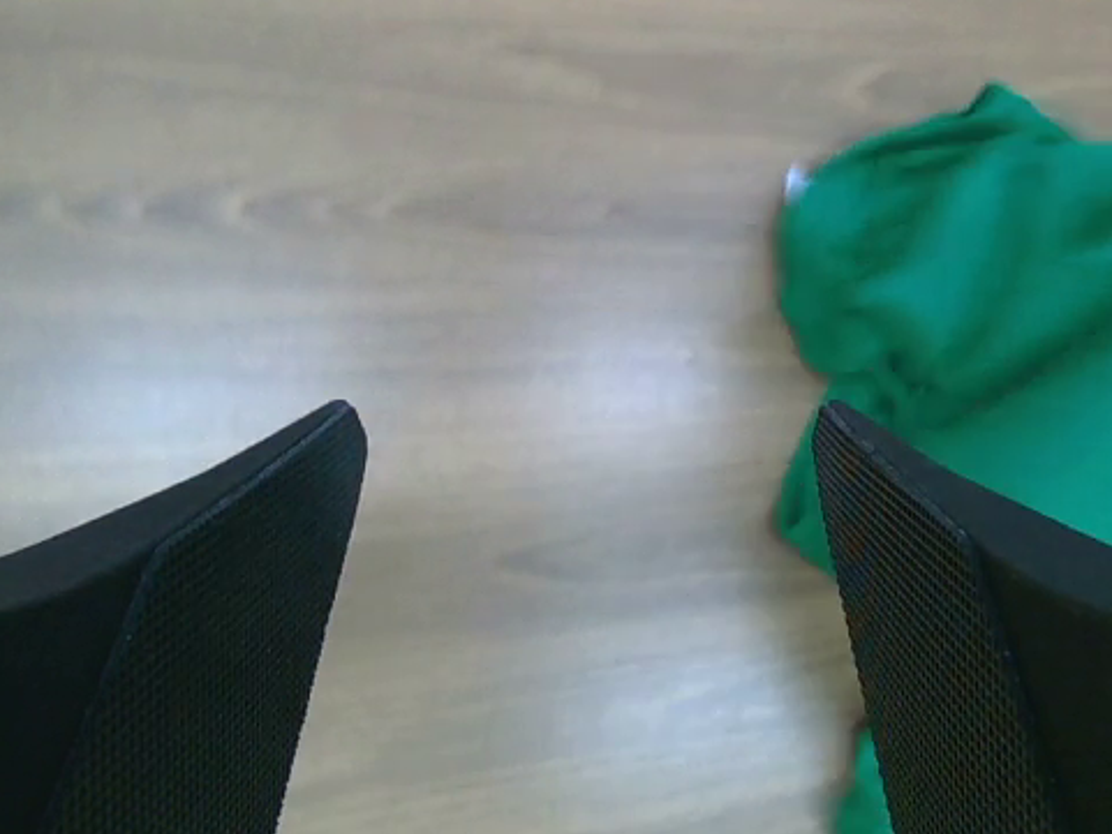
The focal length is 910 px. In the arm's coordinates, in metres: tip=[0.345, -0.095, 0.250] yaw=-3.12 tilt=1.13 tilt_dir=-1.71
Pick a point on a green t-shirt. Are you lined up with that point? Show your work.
Green t-shirt: at (1080, 322)
Spot straight below the gripper: (418, 480)
Error right in the picture ≈ 0.257 m
Error up in the picture ≈ 0.063 m
Picture right, in the arm's axes = (cos(yaw), sin(yaw)) = (cos(-3.12), sin(-3.12)) = (-1.000, -0.022)
Picture up, in the arm's axes = (-sin(yaw), cos(yaw)) = (0.022, -1.000)
Move = error right * picture right + error up * picture up = 0.257 * (-1.000, -0.022) + 0.063 * (0.022, -1.000) = (-0.256, -0.069) m
New position = tip + move = (0.345, -0.095) + (-0.256, -0.069) = (0.089, -0.164) m
Length of the move = sqrt((-0.256)^2 + (-0.069)^2) = 0.265 m
Lined up (within 0.02 m)? 0.265 >= 0.02, so no
